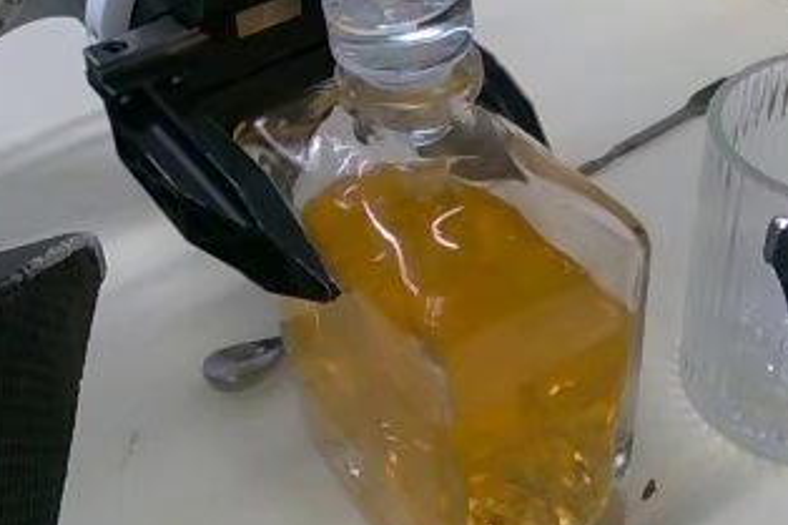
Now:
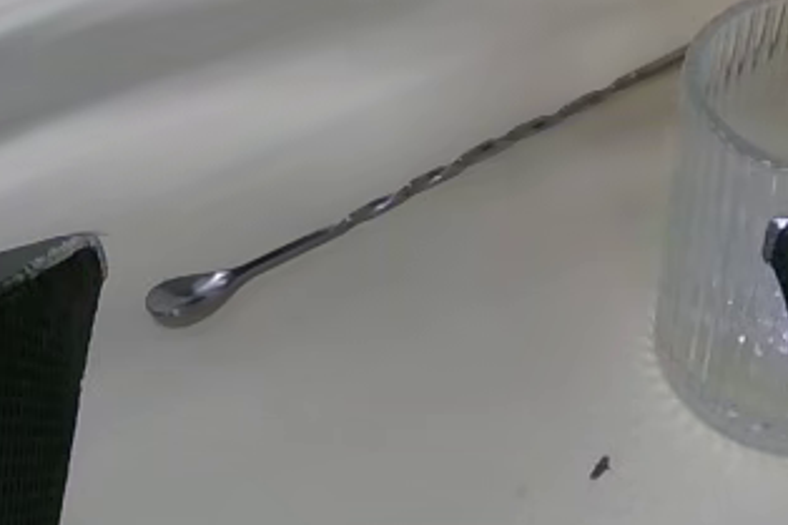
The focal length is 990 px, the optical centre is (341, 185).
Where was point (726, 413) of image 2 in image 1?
[755, 431]
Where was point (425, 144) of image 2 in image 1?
hidden
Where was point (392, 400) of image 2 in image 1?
hidden
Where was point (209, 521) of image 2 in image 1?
out of view
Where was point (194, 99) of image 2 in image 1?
hidden
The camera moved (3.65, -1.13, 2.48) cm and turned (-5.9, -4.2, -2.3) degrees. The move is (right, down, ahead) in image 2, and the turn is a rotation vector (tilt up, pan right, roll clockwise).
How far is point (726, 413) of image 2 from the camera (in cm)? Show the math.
Same point in image 1: (755, 431)
Lens distortion: small
With the camera's turn undone = (755, 431) rotated by (5.9, 4.2, 2.3) degrees = (825, 349)
Shift in x = 825 - 726 = 99 px
Pixels from centre = 825 - 341 = 484 px
Depth = (focal length × move right - pixels from centre × move ahead) / shift = (990 × 3.65 - 484 × 2.48) / 99 = (3613.5 - 1200.32) / 99 = 2413.18 / 99 = 24.4 cm
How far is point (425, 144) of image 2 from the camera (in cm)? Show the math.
Same point in image 1: hidden, so can't triangulate
Estimated depth ≈ 33.5 cm
